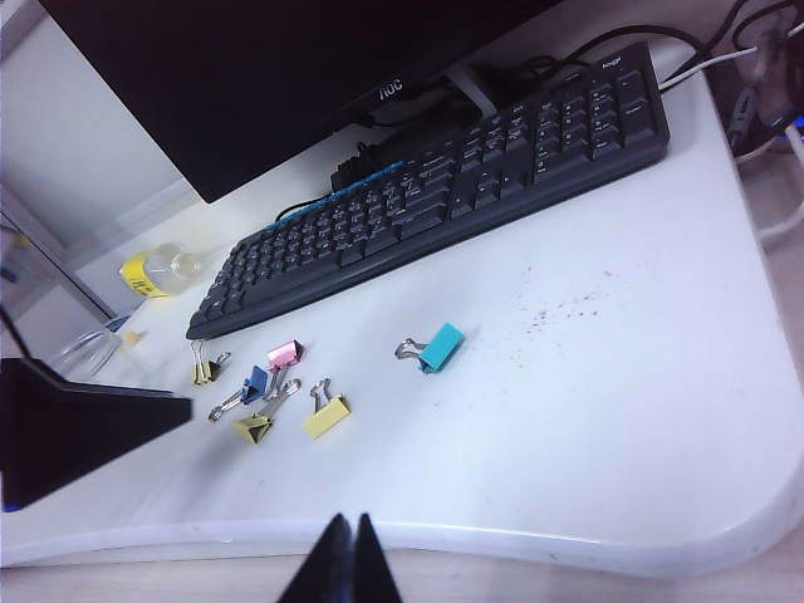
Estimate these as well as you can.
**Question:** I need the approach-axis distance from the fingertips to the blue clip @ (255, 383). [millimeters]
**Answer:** About 245 mm along the axis.

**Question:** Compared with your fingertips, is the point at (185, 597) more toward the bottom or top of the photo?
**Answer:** The point at (185, 597) is closer to the bottom edge than the fingertips.

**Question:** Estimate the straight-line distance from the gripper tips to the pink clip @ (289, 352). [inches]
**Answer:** 12.5 in from the fingertips.

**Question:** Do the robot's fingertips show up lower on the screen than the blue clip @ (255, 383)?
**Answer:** Yes.

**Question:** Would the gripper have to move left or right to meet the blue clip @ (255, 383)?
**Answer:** For the blue clip @ (255, 383), it's left.

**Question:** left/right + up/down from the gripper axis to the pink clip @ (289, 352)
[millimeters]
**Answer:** Aligning the claw with the pink clip @ (289, 352) in the tool frame takes 81 mm to the left and 161 mm down.

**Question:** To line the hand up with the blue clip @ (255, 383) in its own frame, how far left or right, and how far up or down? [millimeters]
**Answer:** The gripper should go 103 mm to the left and 177 mm down.

